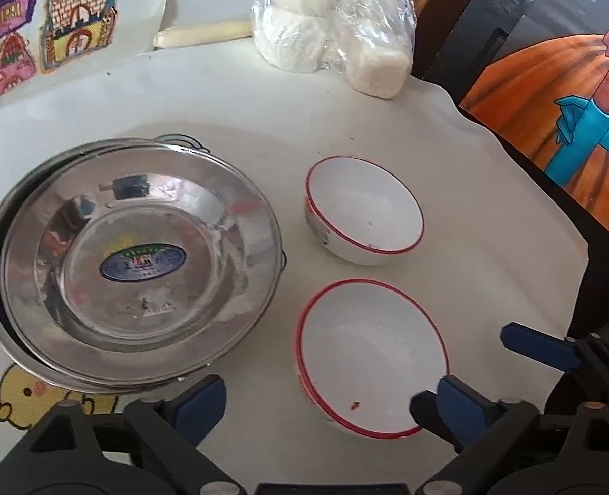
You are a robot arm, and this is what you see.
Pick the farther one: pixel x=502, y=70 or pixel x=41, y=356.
pixel x=502, y=70
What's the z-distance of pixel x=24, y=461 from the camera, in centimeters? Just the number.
5.3
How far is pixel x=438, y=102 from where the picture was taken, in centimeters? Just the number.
49.7
